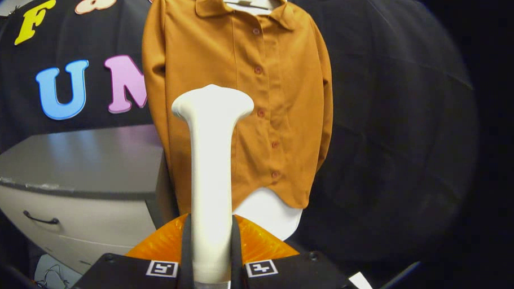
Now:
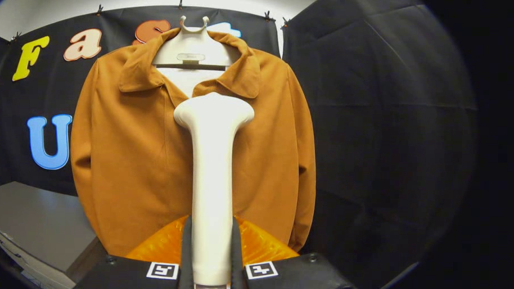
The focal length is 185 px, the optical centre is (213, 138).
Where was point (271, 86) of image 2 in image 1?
[302, 25]
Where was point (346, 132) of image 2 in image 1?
[346, 74]
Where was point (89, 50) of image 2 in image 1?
[104, 2]
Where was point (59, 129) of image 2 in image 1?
[74, 75]
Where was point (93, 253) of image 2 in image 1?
[163, 163]
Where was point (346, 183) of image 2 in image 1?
[347, 115]
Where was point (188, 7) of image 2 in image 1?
out of view
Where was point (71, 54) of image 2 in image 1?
[84, 8]
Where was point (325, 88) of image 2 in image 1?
[327, 39]
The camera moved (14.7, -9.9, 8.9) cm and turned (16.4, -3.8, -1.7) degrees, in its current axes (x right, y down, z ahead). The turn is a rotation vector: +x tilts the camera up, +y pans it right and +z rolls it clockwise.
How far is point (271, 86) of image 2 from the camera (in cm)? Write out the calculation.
In image 1: (302, 25)
Lens distortion: too large to triangulate
Depth by eye ≈ 30.6 cm
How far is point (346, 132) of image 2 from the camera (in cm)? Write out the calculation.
In image 1: (346, 74)
Lens distortion: too large to triangulate
Depth by eye ≈ 54.8 cm
